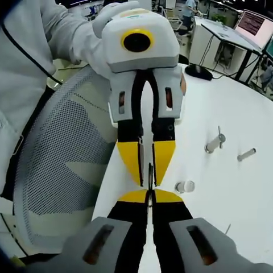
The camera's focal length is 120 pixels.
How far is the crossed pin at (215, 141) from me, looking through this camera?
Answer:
I'd estimate 0.206 m.
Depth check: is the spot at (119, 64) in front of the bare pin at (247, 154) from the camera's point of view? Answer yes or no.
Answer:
yes
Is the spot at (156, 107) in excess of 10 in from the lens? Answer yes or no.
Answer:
no
